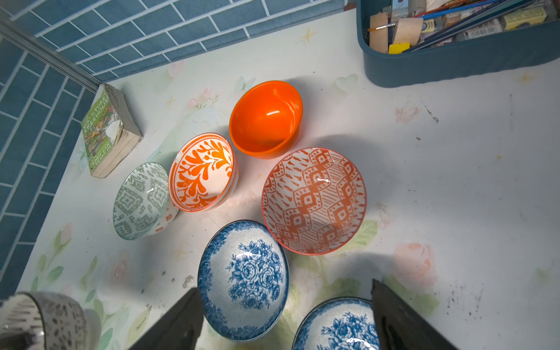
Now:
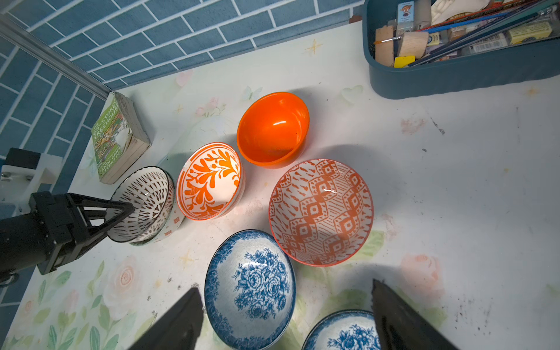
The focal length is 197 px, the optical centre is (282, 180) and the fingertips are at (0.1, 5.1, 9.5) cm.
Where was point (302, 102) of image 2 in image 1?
[296, 91]
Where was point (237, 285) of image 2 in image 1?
[231, 276]
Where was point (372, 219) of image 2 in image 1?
[365, 207]
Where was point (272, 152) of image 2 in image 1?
[266, 142]
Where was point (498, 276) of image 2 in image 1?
[489, 262]
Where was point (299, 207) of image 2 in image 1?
[293, 197]
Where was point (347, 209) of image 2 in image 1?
[341, 198]
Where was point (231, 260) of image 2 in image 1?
[225, 251]
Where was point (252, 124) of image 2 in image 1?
[245, 114]
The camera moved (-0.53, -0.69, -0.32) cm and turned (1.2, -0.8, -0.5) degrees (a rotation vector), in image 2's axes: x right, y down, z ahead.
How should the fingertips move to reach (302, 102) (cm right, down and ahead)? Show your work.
Same point in image 1: (296, 91)
Lens distortion: small
With the camera's turn undone = (296, 91) rotated by (-1.2, 0.8, 0.5) degrees = (299, 96)
Parallax in y = 96 - 102 = -6 px, too small to triangulate
Depth by eye ~ 27.9 cm
Right of the camera ~ 2.9 cm
Down from the camera ~ -10.3 cm
From the fingertips = (right, down, depth) - fingertips = (2.9, -10.3, 27.9) - (0.1, 5.1, 9.5) = (2.8, -15.4, 18.4) cm
Between the fingers? no
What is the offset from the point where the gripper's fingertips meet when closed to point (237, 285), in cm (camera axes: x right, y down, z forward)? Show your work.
Same point in image 1: (231, 276)
Lens distortion: small
With the camera's turn undone = (231, 276) rotated by (-1.2, 0.8, 0.5) degrees = (233, 280)
Parallax in y = 280 - 285 = -5 px, too small to triangulate
Depth by eye ~ 26.8 cm
Right of the camera ~ -6.1 cm
Down from the camera ~ 13.2 cm
From the fingertips = (right, down, depth) - fingertips = (-6.1, 13.2, 26.8) - (0.1, 5.1, 9.5) = (-6.2, 8.1, 17.3) cm
Between the fingers? no
